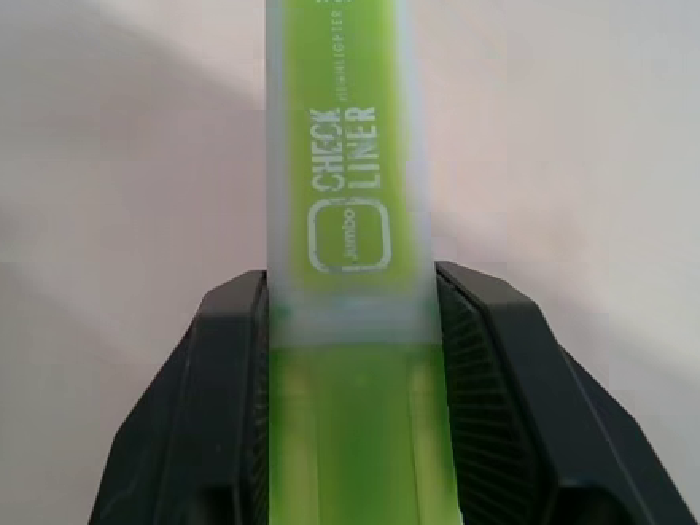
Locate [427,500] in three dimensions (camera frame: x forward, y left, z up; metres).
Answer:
(0.082, -0.010, -0.030)

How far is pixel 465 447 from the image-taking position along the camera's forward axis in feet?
0.257

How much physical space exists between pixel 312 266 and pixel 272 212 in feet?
0.036

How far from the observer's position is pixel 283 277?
0.088 m

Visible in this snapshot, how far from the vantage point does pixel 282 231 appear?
91mm

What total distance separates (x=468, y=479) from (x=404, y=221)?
0.117ft

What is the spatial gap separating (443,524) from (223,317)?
0.126 feet

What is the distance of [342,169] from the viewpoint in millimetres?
95

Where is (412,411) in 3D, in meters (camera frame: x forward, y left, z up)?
(0.084, -0.008, -0.019)

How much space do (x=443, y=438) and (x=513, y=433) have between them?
0.020 metres

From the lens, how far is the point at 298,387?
8.4cm

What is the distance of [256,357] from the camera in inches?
2.74

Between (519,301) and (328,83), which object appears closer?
(519,301)

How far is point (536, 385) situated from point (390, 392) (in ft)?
0.076

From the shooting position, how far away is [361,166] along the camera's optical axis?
0.312 ft

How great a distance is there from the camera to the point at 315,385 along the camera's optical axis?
0.084m

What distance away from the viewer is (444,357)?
0.086 m

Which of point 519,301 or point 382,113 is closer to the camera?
point 519,301

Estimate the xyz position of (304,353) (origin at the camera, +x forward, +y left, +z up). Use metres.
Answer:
(0.085, 0.006, -0.012)
